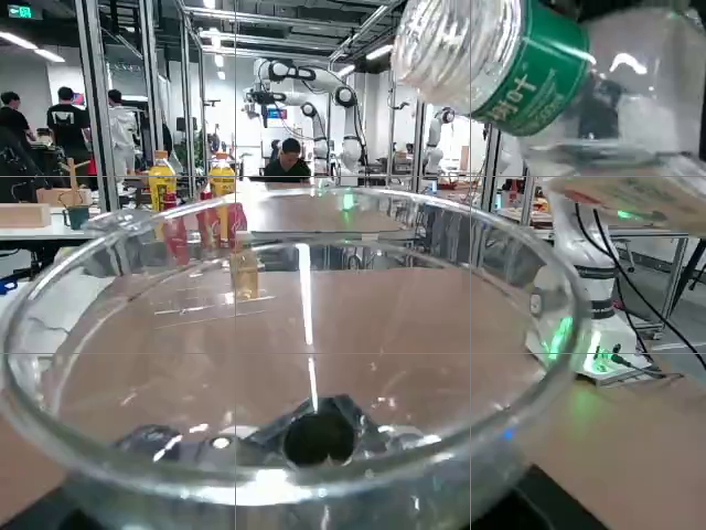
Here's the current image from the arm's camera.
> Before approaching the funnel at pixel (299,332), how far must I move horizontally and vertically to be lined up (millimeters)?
left by 12, up by 27
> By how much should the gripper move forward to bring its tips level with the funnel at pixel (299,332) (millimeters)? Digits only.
7
